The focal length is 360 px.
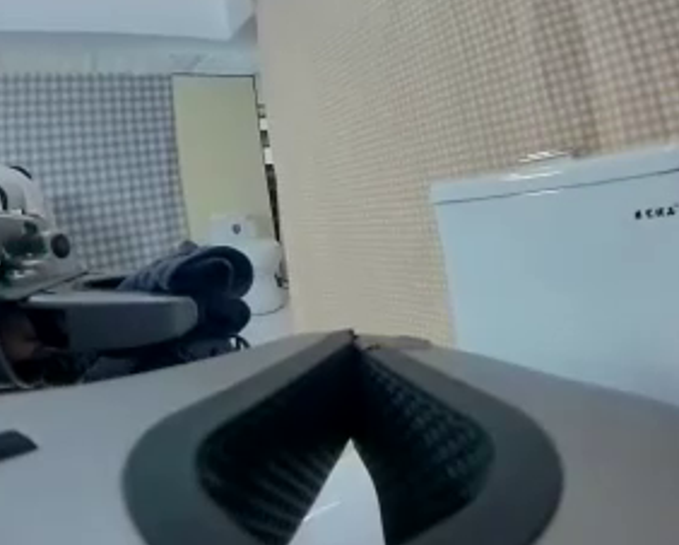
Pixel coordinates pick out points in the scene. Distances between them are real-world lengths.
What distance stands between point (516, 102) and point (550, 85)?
7.3 cm

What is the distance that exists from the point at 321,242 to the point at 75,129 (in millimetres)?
2226

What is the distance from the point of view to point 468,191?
0.484 m

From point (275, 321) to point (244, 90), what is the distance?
1882mm

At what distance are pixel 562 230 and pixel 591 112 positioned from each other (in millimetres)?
274

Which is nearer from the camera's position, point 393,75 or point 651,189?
point 651,189

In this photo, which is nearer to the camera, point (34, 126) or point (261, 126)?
point (34, 126)

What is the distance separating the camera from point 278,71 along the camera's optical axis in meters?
1.248

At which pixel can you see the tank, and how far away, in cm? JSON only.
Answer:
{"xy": [579, 264], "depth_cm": 39.4}

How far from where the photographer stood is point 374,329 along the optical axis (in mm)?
1107

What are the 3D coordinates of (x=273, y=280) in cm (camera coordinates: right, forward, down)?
(-45.3, 255.3, 6.5)

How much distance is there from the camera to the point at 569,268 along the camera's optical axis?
405mm

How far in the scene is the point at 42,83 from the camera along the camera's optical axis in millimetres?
1974

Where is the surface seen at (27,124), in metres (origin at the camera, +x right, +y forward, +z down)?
(-2.230, 1.985, -0.868)

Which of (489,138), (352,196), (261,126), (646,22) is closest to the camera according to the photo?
(646,22)

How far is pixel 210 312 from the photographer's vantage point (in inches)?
8.64

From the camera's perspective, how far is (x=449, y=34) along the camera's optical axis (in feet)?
2.135

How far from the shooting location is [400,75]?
2.584ft
